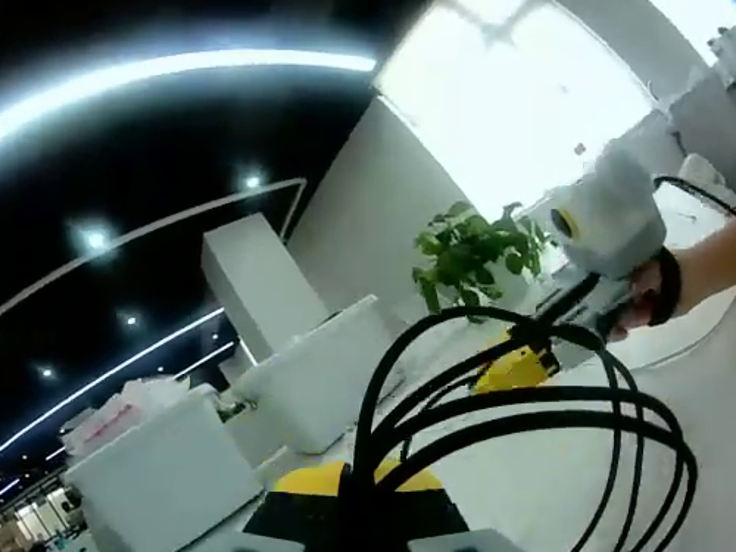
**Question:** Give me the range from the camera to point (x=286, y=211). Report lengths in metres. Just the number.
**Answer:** 4.1

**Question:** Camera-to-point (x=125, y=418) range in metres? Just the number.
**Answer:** 0.4

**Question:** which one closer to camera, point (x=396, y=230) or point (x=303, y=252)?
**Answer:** point (x=396, y=230)

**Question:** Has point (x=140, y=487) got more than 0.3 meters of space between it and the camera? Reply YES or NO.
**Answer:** YES

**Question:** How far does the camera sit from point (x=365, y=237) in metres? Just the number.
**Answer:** 3.6

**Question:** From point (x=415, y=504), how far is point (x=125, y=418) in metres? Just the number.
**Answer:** 0.7

